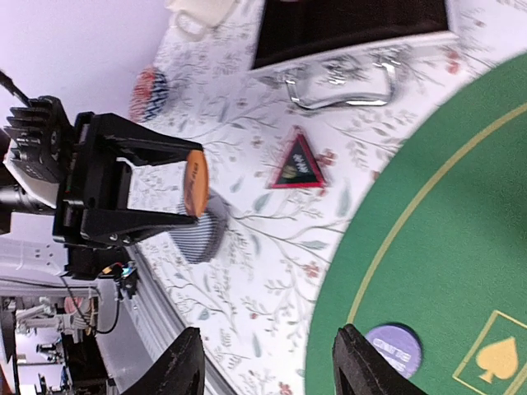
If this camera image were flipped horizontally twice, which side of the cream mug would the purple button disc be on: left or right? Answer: Right.
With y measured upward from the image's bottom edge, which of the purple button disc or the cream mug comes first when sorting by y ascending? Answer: The purple button disc.
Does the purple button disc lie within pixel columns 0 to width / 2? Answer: No.
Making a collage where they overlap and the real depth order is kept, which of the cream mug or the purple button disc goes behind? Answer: The cream mug.
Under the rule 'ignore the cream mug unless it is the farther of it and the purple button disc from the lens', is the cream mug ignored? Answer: No.
